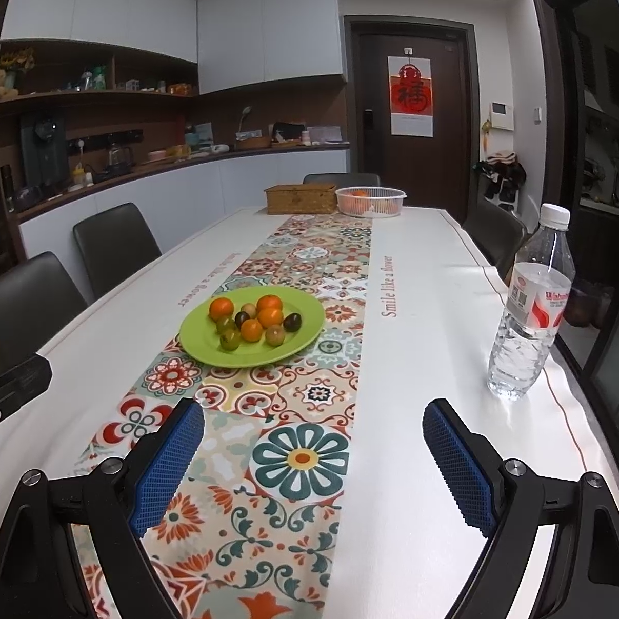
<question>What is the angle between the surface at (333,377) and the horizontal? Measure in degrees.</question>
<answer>0 degrees</answer>
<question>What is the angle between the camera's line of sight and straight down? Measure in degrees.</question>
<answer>60 degrees</answer>
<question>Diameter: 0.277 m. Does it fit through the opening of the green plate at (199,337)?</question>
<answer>no</answer>
